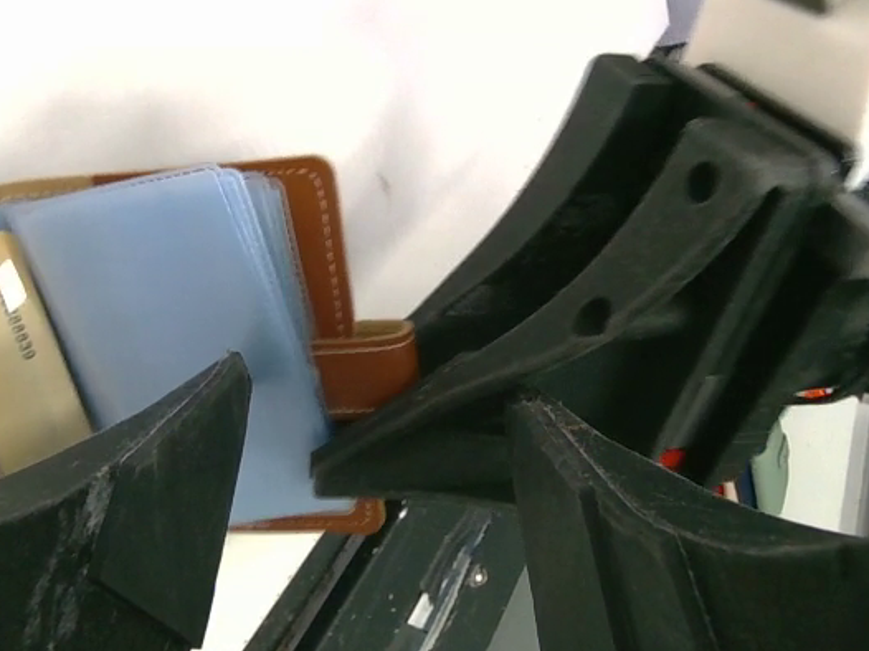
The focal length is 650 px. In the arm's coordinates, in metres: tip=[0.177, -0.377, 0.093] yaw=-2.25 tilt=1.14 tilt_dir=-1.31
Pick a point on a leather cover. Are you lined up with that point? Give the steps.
Leather cover: pixel (365, 359)
Where the gripper would land if lowered vertically: (185, 376)
Error right in the picture ≈ 0.007 m
Error up in the picture ≈ 0.009 m
Picture right, in the arm's axes = (cos(yaw), sin(yaw)) = (cos(-2.25), sin(-2.25)) = (-0.628, -0.778)
Picture up, in the arm's axes = (-sin(yaw), cos(yaw)) = (0.778, -0.628)
Move = error right * picture right + error up * picture up = 0.007 * (-0.628, -0.778) + 0.009 * (0.778, -0.628) = (0.003, -0.011) m
New position = tip + move = (0.177, -0.377) + (0.003, -0.011) = (0.180, -0.388) m
Distance to move = sqrt(0.003^2 + (-0.011)^2) = 0.011 m
Lined up (within 0.02 m)? 0.011 < 0.02, so yes
